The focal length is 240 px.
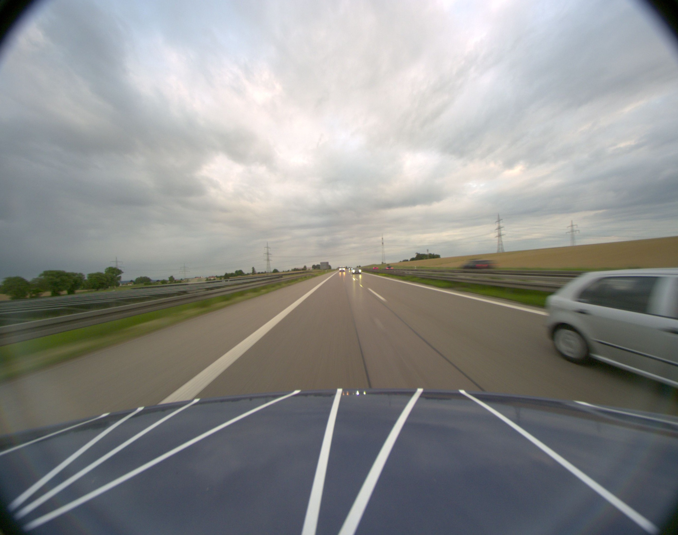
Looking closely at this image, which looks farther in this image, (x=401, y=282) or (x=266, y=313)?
(x=401, y=282)

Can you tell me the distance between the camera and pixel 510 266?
24.3 meters

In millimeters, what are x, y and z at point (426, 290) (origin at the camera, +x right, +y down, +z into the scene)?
(5637, 1302, 15621)

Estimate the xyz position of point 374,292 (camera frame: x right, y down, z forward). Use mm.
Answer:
(2148, 1425, 15009)

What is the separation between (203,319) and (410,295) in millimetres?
9889

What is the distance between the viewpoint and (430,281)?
21.2 meters

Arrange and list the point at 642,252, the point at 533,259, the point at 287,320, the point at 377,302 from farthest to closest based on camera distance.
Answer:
1. the point at 533,259
2. the point at 642,252
3. the point at 377,302
4. the point at 287,320

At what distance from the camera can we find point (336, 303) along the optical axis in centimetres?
1108

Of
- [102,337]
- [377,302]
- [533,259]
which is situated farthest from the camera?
[533,259]

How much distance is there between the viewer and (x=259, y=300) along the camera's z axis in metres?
12.8

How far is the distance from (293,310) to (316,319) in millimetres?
2113

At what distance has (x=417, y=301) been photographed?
10.8m

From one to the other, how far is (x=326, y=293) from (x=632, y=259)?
2494 inches

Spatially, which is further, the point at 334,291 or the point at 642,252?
the point at 642,252

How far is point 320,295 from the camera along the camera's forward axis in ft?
47.4

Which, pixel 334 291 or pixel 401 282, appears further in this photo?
pixel 401 282

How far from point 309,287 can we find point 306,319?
41.2 ft

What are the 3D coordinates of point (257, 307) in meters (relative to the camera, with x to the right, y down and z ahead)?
(-3.76, 1.66, 10.77)

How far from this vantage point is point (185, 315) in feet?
28.1

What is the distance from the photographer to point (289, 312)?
905cm

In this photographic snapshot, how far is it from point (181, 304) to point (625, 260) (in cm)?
6873

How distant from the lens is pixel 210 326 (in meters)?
7.29

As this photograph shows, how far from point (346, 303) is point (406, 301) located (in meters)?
2.75
